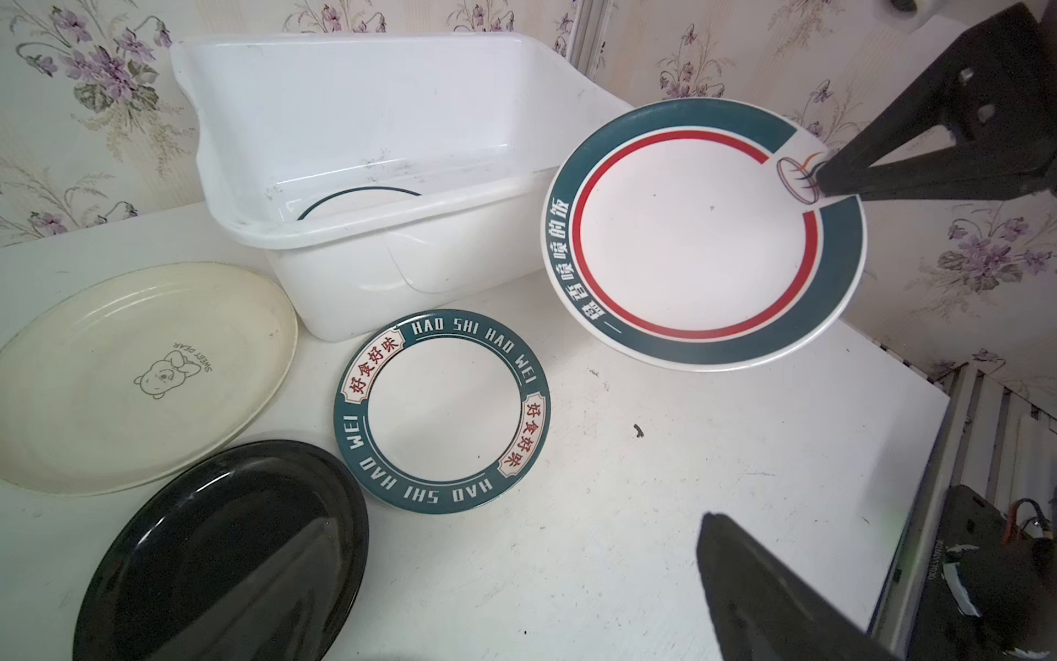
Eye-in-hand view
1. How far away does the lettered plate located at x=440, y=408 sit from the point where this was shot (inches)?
12.8 inches
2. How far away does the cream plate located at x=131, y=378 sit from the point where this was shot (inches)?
11.8 inches
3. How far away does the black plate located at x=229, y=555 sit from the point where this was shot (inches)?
9.5 inches
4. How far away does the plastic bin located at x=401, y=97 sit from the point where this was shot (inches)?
19.4 inches
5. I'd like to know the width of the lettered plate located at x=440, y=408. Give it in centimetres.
17.8 centimetres
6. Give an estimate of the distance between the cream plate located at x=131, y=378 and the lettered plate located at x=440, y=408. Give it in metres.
0.247 metres
